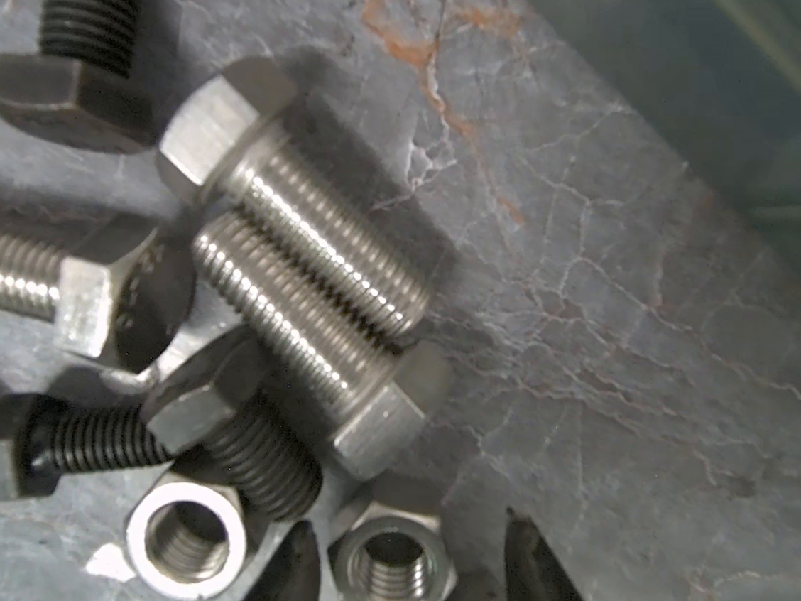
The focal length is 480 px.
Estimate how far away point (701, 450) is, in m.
0.105
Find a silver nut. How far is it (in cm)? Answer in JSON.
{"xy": [390, 556], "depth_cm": 10.6}
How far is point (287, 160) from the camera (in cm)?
8.0
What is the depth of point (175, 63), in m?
0.093
